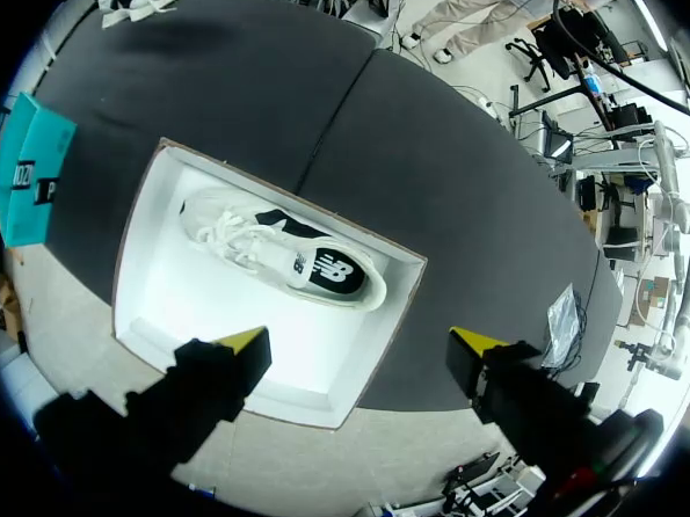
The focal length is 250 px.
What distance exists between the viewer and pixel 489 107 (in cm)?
124.1

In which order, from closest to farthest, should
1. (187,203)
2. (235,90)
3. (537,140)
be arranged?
(187,203)
(235,90)
(537,140)

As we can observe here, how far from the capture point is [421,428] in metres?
1.501

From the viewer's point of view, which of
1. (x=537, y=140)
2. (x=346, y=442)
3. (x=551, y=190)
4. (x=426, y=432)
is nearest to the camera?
(x=551, y=190)

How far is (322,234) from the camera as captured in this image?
0.298 m

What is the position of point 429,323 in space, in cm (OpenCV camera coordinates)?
(16.0, 12.7, 43.7)

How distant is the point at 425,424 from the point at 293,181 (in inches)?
76.79

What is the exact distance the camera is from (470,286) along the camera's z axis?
0.449 metres

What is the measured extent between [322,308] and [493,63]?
2.261 m

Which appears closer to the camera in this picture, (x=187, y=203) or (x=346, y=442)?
(x=187, y=203)

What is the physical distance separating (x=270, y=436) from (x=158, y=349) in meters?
1.424

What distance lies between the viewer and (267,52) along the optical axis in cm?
30.4

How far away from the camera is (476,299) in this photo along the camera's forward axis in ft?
1.503

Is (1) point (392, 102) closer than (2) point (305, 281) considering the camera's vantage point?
No

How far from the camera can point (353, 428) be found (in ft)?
4.450

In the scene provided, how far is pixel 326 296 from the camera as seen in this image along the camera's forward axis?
0.315m

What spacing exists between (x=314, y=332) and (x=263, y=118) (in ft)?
1.155

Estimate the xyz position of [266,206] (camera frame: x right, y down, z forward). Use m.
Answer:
(-0.102, -0.066, 0.300)

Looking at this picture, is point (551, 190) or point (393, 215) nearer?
point (393, 215)

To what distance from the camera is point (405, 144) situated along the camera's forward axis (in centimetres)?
38.2

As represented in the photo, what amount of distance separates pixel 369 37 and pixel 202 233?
0.472 meters

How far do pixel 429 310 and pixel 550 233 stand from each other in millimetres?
455

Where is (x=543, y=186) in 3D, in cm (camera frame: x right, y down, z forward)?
(54.0, -19.2, 48.3)
